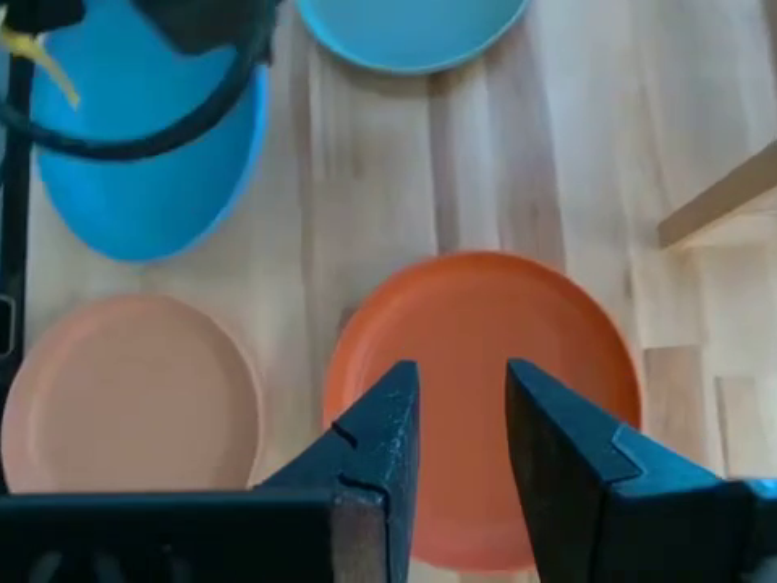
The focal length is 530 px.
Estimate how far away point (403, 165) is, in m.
0.385
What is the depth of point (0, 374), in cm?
38.0
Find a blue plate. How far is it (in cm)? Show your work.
Location: (402, 38)
Edge pixels: (316, 37), (501, 37)
Size in pixels = 501 - 316 = 185 px
Actual size ≈ 13.5 cm
Depth = focal length · actual size / size in pixels = 530 · 13.5 / 185 = 38.7 cm
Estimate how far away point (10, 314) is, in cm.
38.4
